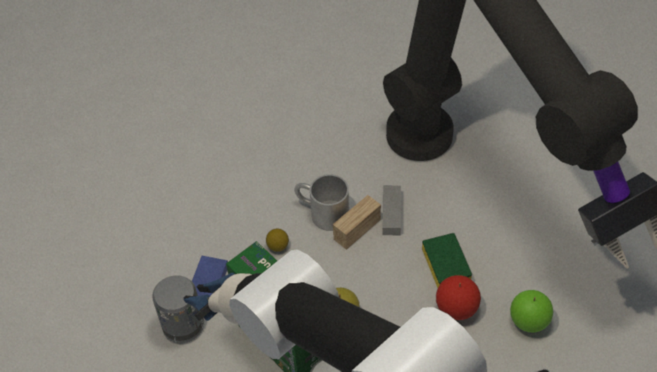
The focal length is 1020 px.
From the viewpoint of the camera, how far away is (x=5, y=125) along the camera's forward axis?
6.872 feet

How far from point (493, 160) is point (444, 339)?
105.0 cm

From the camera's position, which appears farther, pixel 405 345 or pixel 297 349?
pixel 297 349

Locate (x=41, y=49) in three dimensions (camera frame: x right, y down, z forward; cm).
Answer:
(-62.8, -29.8, 222.7)

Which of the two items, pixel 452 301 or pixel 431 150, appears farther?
pixel 431 150

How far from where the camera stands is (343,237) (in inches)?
72.95

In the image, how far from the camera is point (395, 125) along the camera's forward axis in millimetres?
2011

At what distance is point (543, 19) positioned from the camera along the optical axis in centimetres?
151.4

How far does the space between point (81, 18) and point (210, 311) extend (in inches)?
44.08

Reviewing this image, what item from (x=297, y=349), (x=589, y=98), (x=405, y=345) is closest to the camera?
(x=405, y=345)

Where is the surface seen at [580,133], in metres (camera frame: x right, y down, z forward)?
(0.360, -0.075, 1.453)

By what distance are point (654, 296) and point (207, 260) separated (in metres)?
0.798

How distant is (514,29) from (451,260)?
0.481m

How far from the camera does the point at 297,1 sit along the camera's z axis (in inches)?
90.39

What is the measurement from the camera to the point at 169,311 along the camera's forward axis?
1.683m

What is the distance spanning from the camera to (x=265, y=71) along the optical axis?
2.164m

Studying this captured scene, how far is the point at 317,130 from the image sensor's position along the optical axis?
2057 mm
